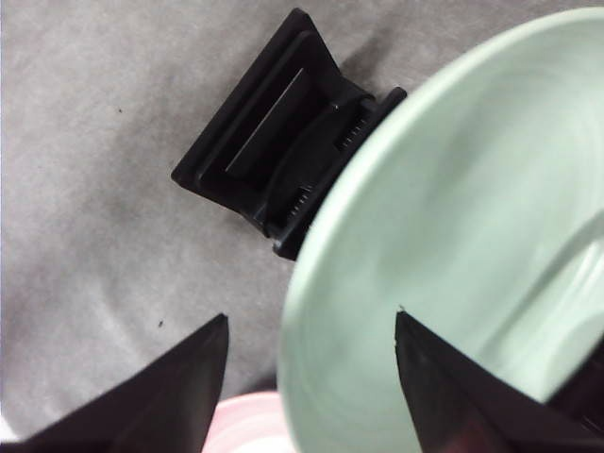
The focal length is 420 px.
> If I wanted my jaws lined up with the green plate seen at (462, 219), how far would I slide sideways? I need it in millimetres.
The left/right displacement of the green plate seen at (462, 219) relative to the tool tip is 63 mm right.
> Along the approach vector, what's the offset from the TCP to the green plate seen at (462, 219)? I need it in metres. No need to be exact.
For the fingertips to be even with the green plate seen at (462, 219), the arm must advance 0.06 m.
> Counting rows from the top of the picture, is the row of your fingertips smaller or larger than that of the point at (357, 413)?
The row number is smaller for the fingertips.
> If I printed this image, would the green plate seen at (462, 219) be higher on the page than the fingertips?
Yes.
